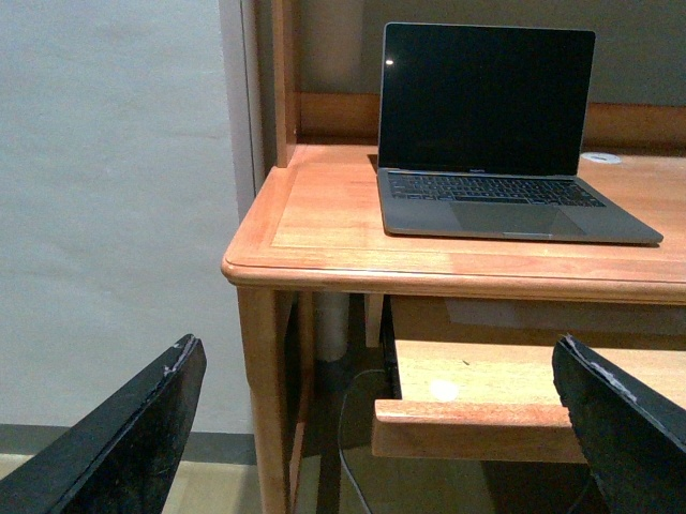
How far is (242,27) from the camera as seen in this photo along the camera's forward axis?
60.8 centimetres

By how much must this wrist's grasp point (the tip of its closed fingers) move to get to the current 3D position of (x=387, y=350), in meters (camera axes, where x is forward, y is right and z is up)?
(0.304, 0.034, -0.062)

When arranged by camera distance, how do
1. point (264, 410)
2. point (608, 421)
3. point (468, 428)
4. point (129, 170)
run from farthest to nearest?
point (129, 170) → point (264, 410) → point (468, 428) → point (608, 421)

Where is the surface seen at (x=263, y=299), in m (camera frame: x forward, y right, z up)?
(0.442, -0.082, -0.037)

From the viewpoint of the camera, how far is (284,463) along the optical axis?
0.57 m

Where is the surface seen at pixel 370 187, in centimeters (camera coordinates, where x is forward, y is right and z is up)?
(58.0, 3.8, 10.2)

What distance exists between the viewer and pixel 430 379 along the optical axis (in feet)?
1.16

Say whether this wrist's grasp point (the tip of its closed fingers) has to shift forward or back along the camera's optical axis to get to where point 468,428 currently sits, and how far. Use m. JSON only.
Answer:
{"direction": "forward", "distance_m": 0.201}

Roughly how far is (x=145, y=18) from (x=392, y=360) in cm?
53.2

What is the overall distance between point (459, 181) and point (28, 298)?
2.531 ft

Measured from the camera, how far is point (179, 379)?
0.09 meters

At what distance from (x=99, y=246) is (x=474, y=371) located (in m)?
0.64

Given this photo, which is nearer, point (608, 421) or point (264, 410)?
point (608, 421)

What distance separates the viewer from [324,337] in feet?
3.50

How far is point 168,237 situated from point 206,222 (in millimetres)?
71

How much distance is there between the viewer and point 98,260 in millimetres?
726

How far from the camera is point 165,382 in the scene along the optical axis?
0.264 feet

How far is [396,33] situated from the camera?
0.58 metres

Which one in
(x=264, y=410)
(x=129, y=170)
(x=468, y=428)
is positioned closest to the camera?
(x=468, y=428)

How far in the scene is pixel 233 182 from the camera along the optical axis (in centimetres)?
66.4

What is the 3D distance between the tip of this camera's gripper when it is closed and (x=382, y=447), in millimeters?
243

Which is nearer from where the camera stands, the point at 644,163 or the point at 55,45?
the point at 55,45

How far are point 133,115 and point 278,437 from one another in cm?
48.9

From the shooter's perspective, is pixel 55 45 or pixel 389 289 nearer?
pixel 389 289

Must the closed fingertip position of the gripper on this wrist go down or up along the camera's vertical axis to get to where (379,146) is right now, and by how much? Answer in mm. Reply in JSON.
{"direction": "up", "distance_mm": 191}

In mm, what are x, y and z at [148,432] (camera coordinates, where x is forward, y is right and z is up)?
(76, -35, -30)

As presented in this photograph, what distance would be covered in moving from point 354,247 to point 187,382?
0.34 metres
